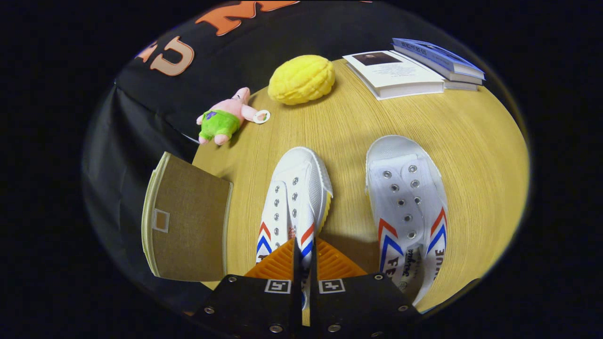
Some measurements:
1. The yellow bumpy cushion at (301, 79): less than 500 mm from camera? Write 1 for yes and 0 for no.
1
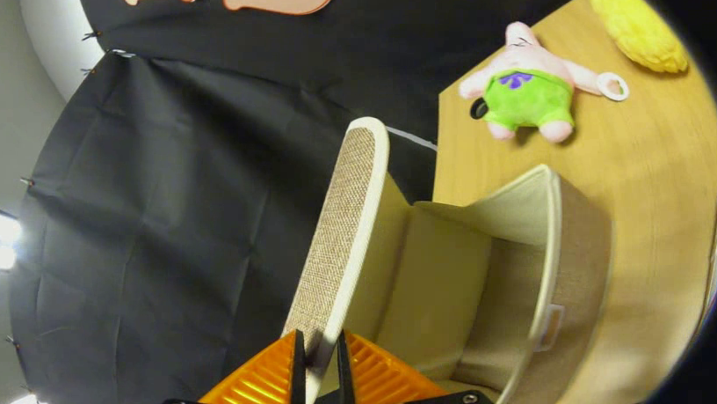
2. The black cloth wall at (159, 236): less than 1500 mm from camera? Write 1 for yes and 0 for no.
1
